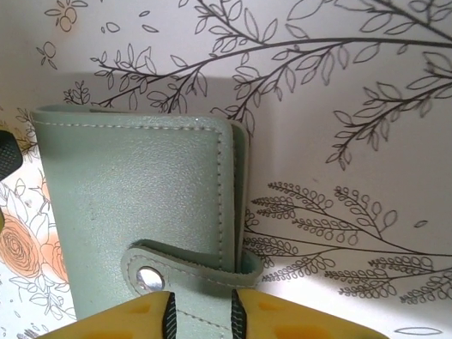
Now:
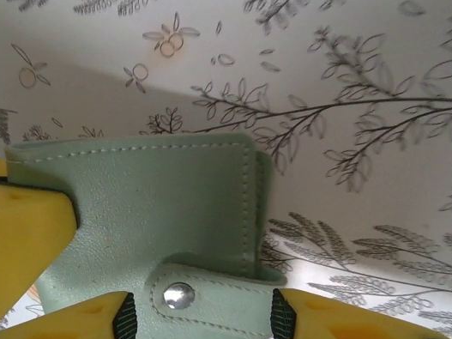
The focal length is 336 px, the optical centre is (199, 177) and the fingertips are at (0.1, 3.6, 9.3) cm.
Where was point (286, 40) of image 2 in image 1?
out of view
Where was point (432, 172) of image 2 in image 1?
[312, 122]
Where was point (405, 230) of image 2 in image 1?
[297, 186]
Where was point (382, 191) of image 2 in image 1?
[269, 147]
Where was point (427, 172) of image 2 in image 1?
[307, 121]
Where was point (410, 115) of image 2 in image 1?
[281, 61]
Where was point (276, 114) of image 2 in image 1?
[163, 76]
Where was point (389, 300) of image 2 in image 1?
[295, 261]
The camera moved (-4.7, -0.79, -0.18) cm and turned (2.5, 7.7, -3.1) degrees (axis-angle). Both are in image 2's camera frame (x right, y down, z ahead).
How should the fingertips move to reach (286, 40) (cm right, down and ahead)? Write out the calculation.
In image 1: out of view, so can't triangulate
Estimated depth ~ 9.7 cm
Right of the camera = (x - centre x) * depth / focal length = (286 - 199) * 9.7 / 336 = 2.5 cm
Down from the camera = (y - centre y) * depth / focal length = (40 - 177) * 9.7 / 336 = -4.0 cm
Offset = (right, down, depth) - fingertips = (2.5, -4.0, 9.7) - (0.1, 3.6, 9.3) = (2.4, -7.6, 0.4) cm
Between the fingers? no
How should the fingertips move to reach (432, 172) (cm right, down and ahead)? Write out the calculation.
In image 1: (312, 122)
Lens distortion: small
Corrected for the turn = (312, 122) rotated by (-2.5, -7.7, 3.1) degrees = (265, 143)
Parallax in x = 265 - 432 = -167 px
Pixels from centre = 265 - 199 = 66 px
Depth = (focal length * move right - pixels from centre * move ahead) / parallax = (336 * (-4.7) - 66 * (-0.18)) / (-167) = (-1579.2 - (-11.88)) / (-167) = -1567.32 / (-167) = 9.4 cm
Right of the camera = (x - centre x) * depth / focal length = (432 - 199) * 9.4 / 336 = 6.5 cm
Down from the camera = (y - centre y) * depth / focal length = (172 - 177) * 9.4 / 336 = -0.1 cm
Offset = (right, down, depth) - fingertips = (6.5, -0.1, 9.4) - (0.1, 3.6, 9.3) = (6.4, -3.7, 0.1) cm
Between the fingers? no
